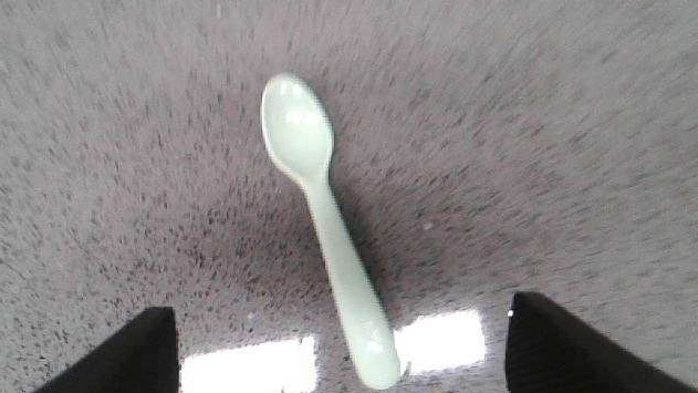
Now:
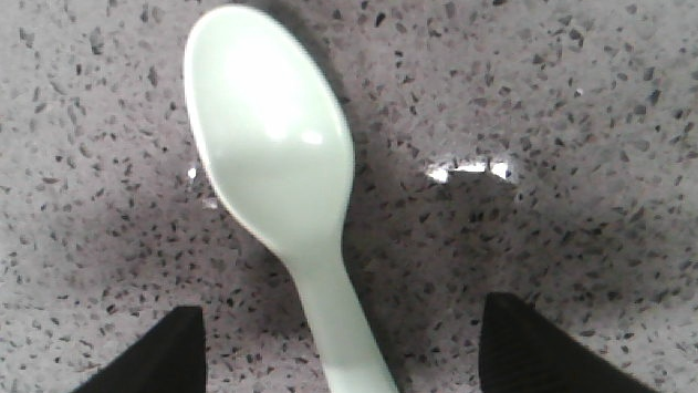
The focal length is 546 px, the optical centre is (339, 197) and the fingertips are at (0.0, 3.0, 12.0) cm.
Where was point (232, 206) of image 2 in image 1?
[277, 158]
